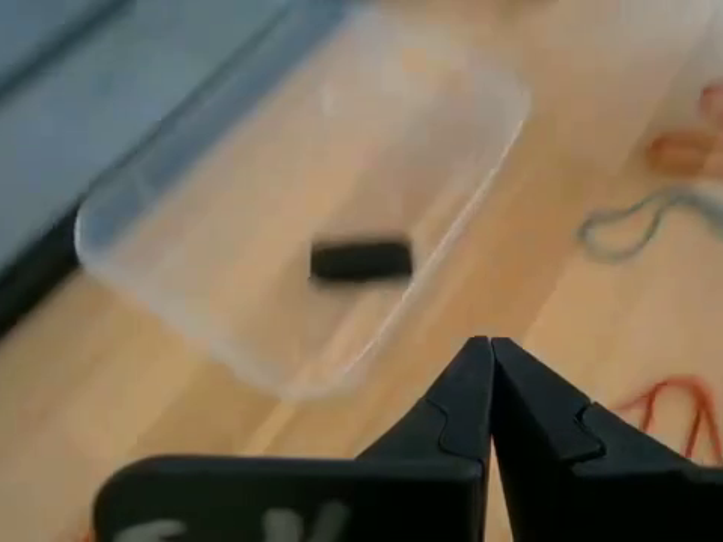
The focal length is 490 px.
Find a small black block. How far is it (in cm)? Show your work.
Position in the image: (362, 259)
Edges: (309, 263), (412, 255)
Apparent size = sqrt((412 - 309)^2 + (263 - 255)^2) = 103 px
True size: about 6.0 cm
Depth = focal length * true size / apparent size = 490 * 6.0 / 103 = 28.5 cm
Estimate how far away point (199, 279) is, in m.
0.285
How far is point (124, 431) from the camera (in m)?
0.251
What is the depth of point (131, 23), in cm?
35.8
